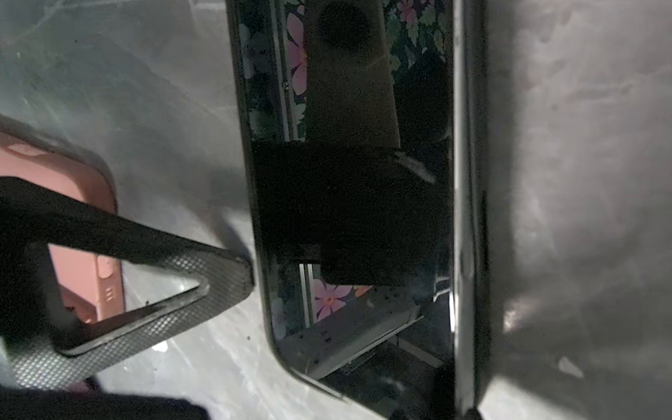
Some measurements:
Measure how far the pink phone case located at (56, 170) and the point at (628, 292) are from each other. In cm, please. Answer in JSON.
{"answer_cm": 22}
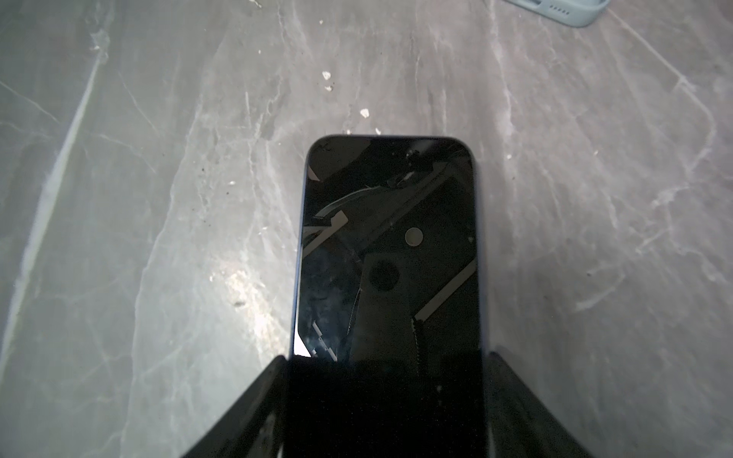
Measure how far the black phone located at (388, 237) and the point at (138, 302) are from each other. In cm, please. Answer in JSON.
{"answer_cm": 10}
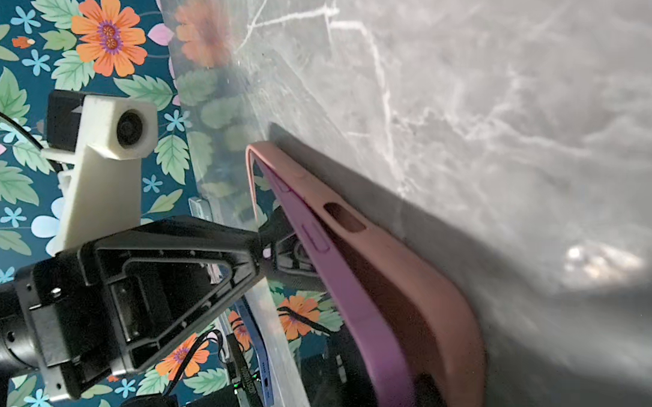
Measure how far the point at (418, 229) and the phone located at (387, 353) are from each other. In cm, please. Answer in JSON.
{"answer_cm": 3}
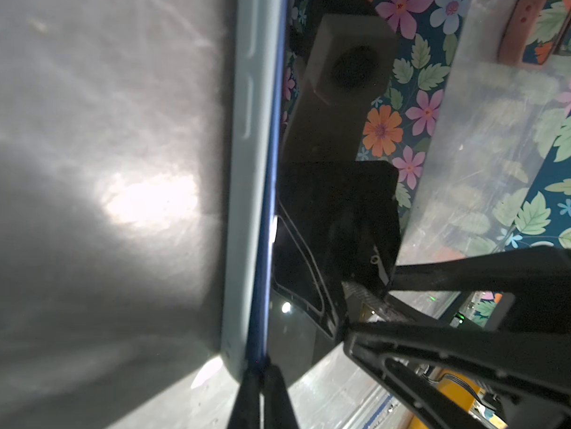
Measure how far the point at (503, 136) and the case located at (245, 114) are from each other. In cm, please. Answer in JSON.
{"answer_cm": 26}
